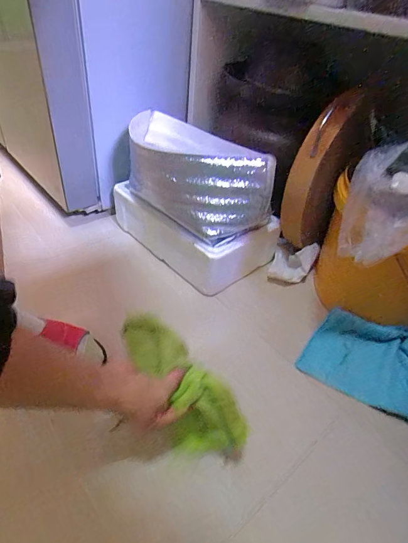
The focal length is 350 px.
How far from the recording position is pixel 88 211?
2.706ft

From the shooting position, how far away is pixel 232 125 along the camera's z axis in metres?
0.77

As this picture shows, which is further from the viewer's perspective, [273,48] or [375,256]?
[273,48]

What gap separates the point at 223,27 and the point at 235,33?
2.8 cm

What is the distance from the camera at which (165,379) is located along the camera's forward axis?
1.402 ft

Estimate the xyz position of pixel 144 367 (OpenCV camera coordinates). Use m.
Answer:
(-0.073, 0.119, 0.432)

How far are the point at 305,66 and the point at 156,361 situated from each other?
1.965 ft

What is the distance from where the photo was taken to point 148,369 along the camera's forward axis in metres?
0.43

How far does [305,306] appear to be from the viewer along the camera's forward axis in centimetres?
70.8

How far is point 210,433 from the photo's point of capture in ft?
1.46

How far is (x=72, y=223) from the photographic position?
832 mm

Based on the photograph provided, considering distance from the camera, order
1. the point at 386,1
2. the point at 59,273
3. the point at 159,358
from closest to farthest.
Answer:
the point at 159,358 → the point at 386,1 → the point at 59,273

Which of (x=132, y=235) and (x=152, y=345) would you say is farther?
(x=132, y=235)

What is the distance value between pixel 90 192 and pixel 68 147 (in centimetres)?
10.8

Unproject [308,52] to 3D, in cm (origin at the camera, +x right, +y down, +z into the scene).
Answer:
(19.4, -40.7, 65.2)

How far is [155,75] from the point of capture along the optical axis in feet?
2.40

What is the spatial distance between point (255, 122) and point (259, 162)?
0.21 m

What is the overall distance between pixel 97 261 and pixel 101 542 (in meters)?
0.53

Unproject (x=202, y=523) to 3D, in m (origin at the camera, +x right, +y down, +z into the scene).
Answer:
(-0.002, 0.344, 0.478)

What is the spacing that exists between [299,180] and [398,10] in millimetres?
281

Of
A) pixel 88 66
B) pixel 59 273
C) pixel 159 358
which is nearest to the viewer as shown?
pixel 159 358

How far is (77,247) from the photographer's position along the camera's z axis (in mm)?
820

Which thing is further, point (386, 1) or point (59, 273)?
point (59, 273)
